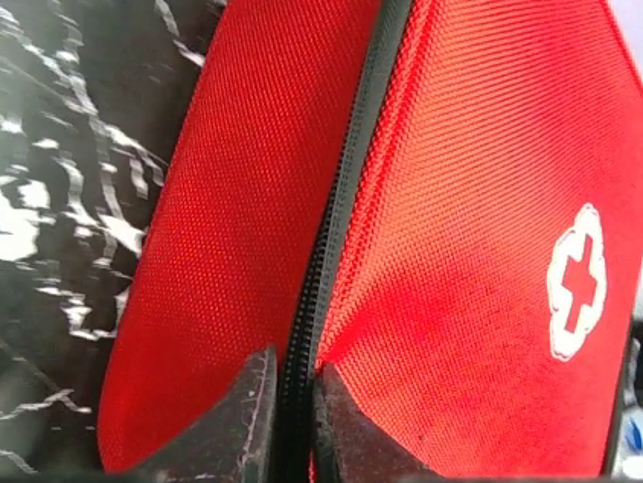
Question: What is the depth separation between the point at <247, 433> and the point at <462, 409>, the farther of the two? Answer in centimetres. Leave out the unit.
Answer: 8.3

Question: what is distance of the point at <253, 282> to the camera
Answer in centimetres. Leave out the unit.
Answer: 14.8

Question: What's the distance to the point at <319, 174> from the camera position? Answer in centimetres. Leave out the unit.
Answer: 14.7

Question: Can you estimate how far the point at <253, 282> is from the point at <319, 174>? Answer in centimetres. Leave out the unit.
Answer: 3.1

